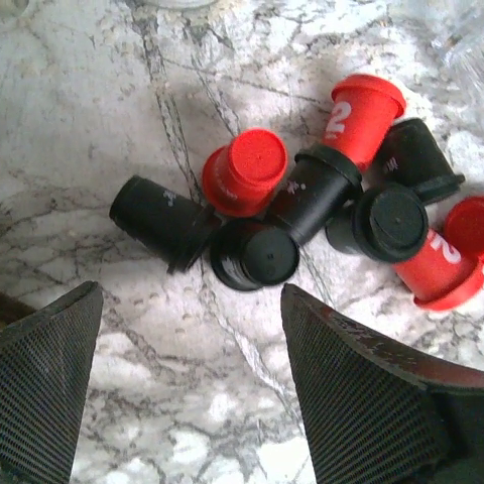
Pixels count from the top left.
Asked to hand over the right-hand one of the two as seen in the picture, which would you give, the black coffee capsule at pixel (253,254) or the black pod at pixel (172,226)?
the black coffee capsule

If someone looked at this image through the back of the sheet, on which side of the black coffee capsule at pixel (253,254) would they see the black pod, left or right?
right

